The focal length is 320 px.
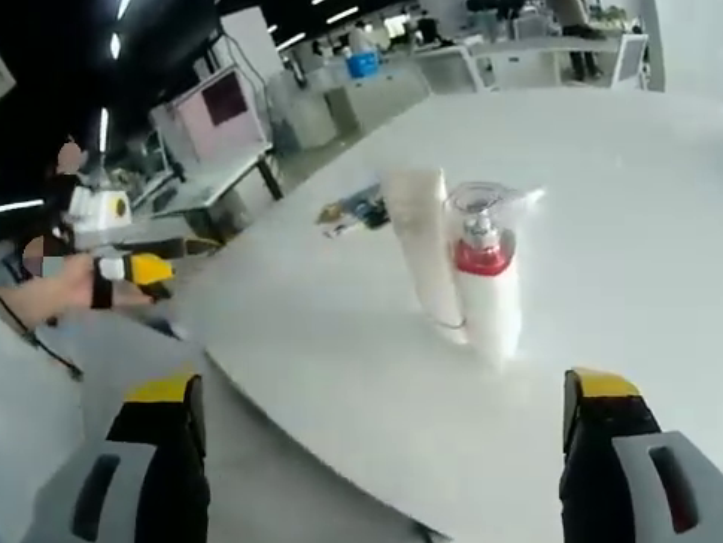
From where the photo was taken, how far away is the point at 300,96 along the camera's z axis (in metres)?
3.571

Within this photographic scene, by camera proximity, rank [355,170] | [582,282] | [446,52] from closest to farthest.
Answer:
[582,282] < [355,170] < [446,52]

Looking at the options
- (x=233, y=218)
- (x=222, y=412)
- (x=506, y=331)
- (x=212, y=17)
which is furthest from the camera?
(x=233, y=218)

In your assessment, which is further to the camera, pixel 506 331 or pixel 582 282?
pixel 582 282

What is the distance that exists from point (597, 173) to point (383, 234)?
1.245 ft

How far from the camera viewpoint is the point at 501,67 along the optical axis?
1.847 meters

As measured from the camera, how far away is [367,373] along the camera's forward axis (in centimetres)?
31.6

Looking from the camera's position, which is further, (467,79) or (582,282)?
(467,79)

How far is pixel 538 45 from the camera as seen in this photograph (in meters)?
1.718

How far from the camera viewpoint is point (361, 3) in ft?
14.243

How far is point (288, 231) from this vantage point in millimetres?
635

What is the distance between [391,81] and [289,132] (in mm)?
1984

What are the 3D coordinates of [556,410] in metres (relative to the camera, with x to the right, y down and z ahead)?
(0.157, 0.120, 0.207)

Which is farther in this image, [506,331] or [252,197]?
[252,197]

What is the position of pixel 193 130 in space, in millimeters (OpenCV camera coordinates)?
(-535, -423, 816)

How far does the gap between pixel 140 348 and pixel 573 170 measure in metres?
0.711

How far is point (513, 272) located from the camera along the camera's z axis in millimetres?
203

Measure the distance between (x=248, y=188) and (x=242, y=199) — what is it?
3.46 inches

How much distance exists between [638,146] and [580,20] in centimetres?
387.8

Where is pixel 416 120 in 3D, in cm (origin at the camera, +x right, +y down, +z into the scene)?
(17.8, -49.4, 94.1)

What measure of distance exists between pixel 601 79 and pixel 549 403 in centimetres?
454.2

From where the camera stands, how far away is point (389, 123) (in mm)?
1019

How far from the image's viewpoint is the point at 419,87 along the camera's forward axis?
2383mm
